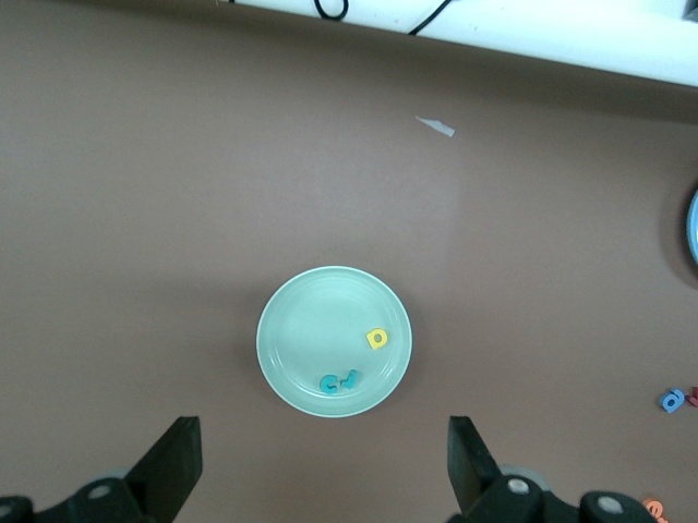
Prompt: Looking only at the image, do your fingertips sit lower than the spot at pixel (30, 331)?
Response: yes

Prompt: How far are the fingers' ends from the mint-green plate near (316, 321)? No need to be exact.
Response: approx 0.39m

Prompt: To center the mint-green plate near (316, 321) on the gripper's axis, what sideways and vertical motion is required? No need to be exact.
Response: left by 0.04m and down by 0.05m

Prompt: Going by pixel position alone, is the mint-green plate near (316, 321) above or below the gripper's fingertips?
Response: above

